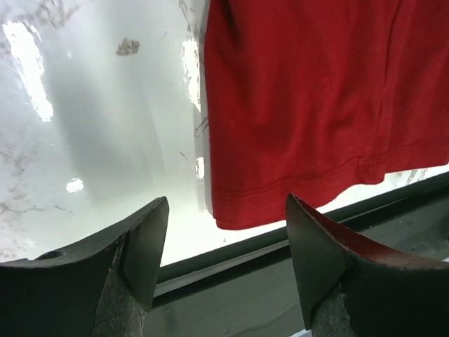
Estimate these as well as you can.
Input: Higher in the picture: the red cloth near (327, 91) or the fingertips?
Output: The red cloth near (327, 91)
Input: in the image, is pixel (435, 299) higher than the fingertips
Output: No
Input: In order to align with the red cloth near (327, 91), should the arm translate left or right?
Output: Right
